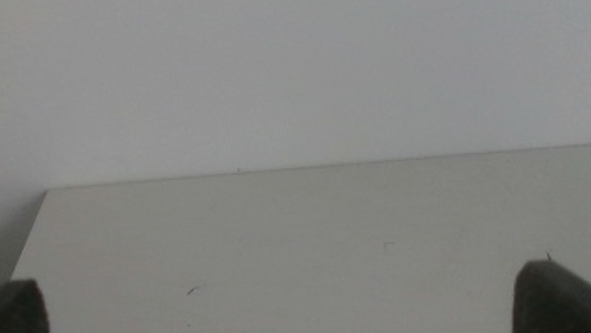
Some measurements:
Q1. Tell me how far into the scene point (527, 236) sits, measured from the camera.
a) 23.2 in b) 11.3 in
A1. a

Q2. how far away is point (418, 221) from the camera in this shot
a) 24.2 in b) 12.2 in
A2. a

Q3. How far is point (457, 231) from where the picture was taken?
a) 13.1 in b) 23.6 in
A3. b

